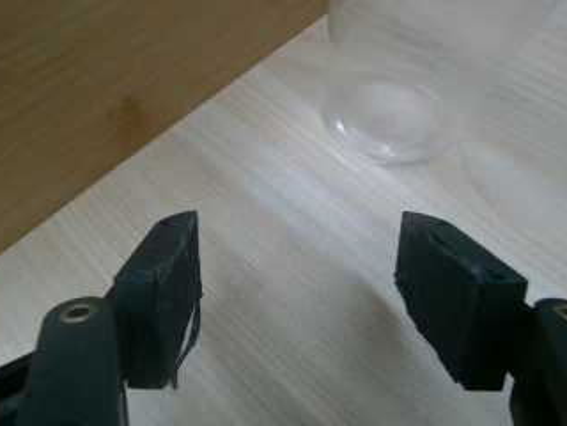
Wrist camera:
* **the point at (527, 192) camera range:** 13.7 cm
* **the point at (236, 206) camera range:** 13.1 cm
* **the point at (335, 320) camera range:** 11.4 cm
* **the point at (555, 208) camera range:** 13.4 cm
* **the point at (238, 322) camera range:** 11.2 cm
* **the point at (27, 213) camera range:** 11.7 cm
